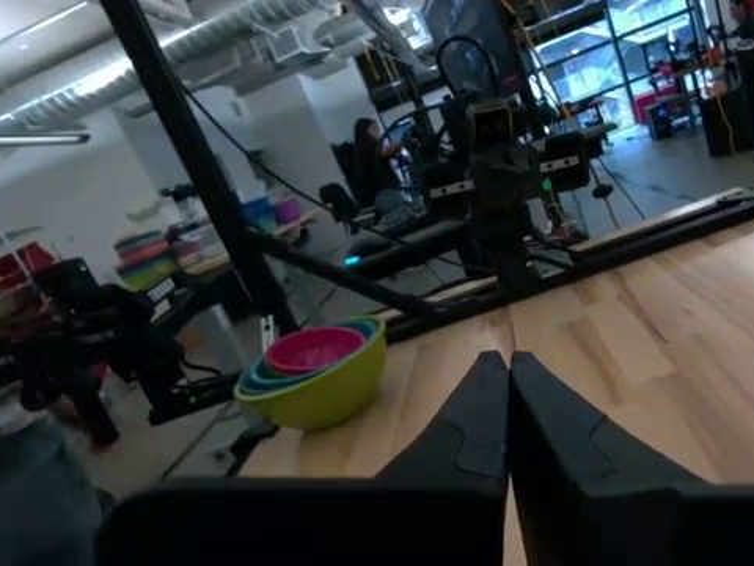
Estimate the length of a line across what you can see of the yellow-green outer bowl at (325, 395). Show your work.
Actual size ≈ 14.2 cm
Edges: (264, 416), (385, 355)
Size in pixels = √((385 - 264)² + (416 - 355)²) = 136 px
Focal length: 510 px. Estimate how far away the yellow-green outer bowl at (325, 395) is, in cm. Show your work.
Distance = focal length × actual size / size in pixels = 510 × 14.2 / 136 = 53.2 cm
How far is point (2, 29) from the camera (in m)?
3.518
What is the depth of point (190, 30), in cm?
405.6
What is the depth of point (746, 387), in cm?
38.5
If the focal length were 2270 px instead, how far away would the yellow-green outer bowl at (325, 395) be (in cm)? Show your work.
Distance = focal length × actual size / size in pixels = 2270 × 14.2 / 136 = 237.0 cm
